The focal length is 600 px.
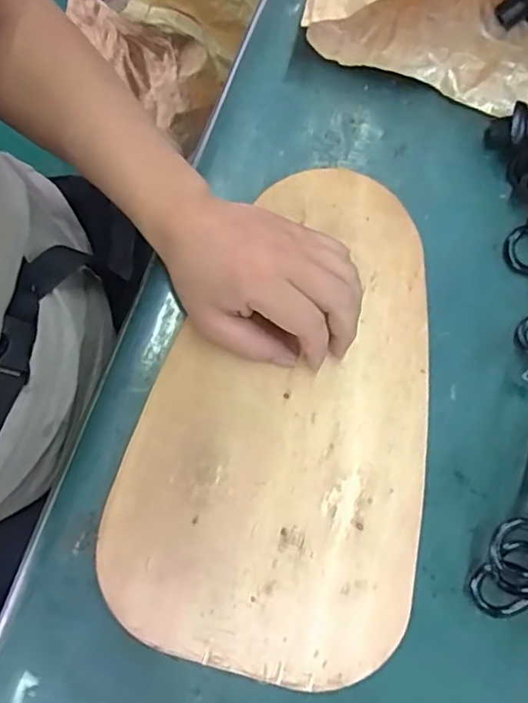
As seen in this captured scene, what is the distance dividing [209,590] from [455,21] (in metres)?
0.474

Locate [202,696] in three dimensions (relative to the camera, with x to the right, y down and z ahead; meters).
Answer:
(-0.043, 0.236, 0.426)

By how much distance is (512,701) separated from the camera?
1.366ft

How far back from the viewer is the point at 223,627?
0.414m

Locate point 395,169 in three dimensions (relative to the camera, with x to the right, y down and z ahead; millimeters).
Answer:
(103, -144, 466)

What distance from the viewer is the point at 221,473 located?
42.4 cm

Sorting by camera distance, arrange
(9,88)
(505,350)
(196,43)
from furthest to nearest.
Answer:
(196,43), (505,350), (9,88)

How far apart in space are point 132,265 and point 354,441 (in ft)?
0.870

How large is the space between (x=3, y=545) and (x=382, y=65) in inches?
19.53

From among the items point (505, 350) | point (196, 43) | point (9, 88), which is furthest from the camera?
point (196, 43)

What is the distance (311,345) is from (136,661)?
0.824ft

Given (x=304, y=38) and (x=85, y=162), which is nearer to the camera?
(x=85, y=162)

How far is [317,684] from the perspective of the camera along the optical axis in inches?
16.06

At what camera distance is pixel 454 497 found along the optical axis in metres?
0.440

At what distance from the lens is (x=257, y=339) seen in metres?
0.407

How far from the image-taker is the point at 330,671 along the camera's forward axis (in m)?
0.410

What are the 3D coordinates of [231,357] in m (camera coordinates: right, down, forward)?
(-0.024, 0.004, 0.430)

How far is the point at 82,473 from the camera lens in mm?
428

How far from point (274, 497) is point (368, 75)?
33.2 centimetres

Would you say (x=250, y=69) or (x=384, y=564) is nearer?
(x=384, y=564)

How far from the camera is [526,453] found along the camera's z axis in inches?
17.50

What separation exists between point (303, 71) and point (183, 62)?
23.9cm
